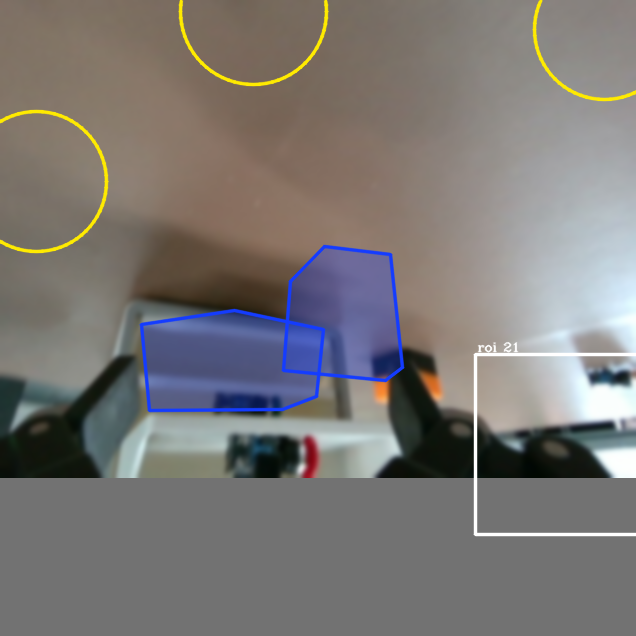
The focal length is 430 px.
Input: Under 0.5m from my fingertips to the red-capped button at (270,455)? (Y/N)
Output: Y
